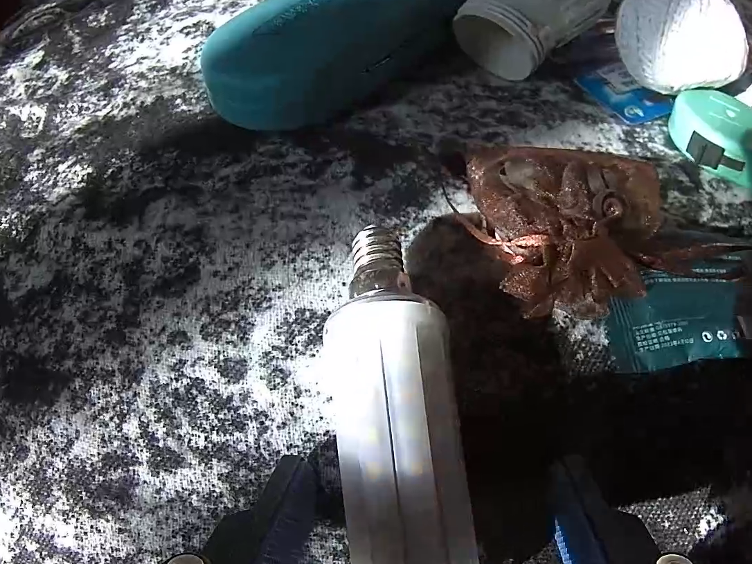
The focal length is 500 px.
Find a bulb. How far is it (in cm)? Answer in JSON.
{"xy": [406, 497], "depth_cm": 9.2}
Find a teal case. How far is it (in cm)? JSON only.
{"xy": [302, 56], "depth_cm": 15.2}
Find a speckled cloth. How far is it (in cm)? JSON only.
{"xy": [114, 278], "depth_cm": 13.1}
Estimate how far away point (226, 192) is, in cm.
15.0
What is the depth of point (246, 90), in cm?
15.0
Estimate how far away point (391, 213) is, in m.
0.151
